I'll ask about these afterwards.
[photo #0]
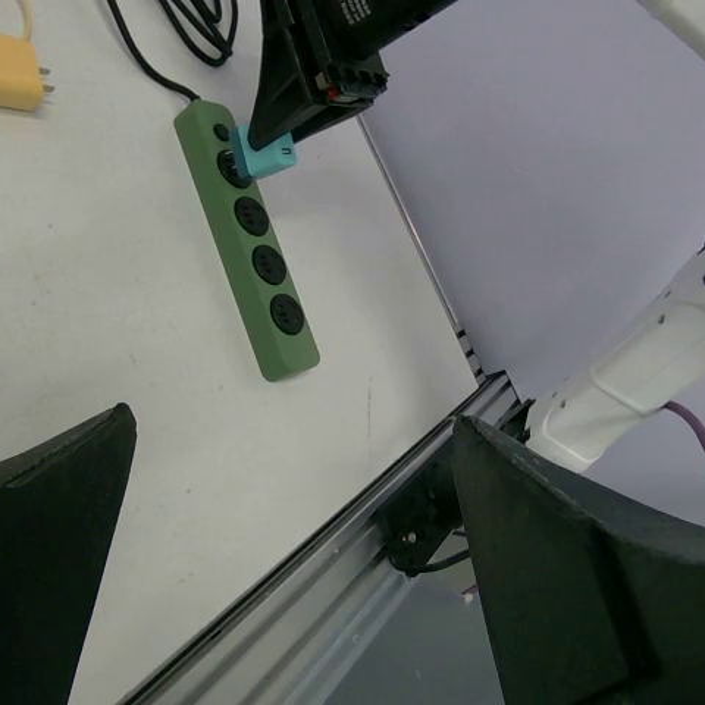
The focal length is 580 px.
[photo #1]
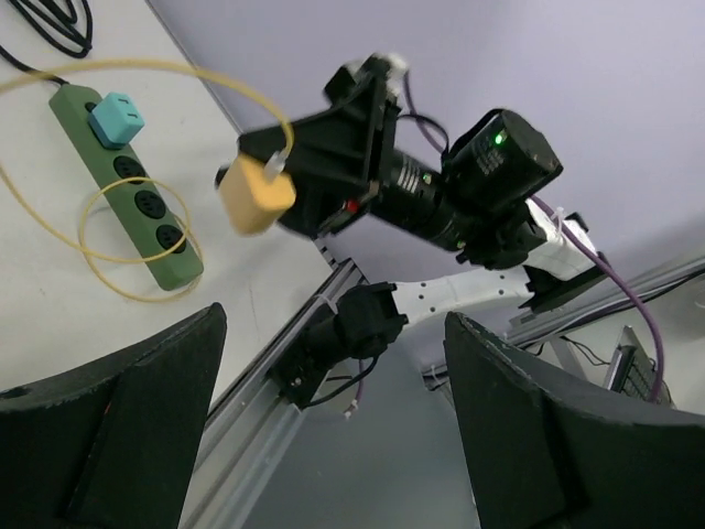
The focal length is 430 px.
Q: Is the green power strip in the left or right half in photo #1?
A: left
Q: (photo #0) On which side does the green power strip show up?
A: left
